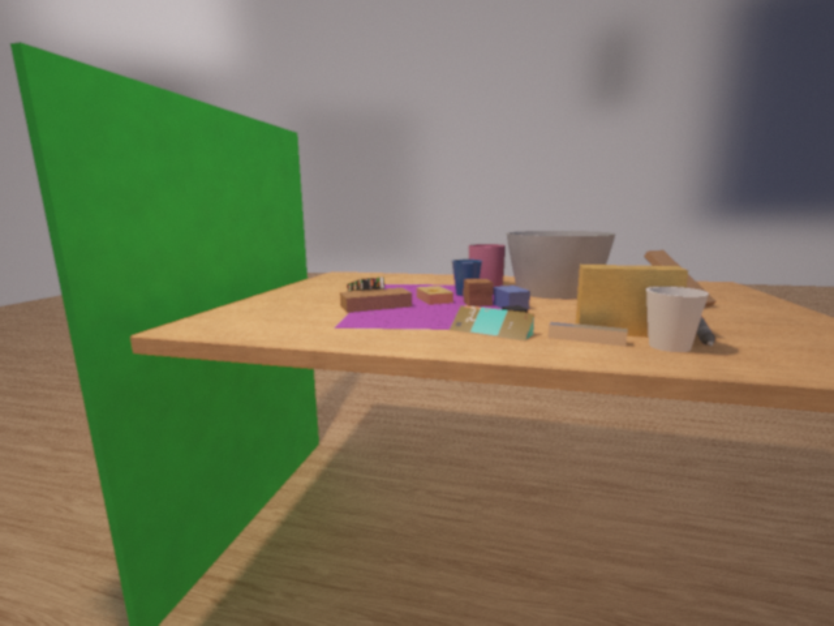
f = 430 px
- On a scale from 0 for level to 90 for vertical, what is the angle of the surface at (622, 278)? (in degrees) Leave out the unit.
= 90
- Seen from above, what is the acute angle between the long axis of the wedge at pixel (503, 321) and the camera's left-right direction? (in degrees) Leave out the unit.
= 31
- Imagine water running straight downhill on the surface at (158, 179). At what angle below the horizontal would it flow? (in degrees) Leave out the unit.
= 90
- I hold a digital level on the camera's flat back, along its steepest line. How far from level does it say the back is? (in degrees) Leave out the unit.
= 77
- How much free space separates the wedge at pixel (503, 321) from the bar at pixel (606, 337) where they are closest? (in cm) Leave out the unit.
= 2
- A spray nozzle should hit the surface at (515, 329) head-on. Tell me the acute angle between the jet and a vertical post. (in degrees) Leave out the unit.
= 37
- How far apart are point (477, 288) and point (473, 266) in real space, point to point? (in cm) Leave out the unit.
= 10
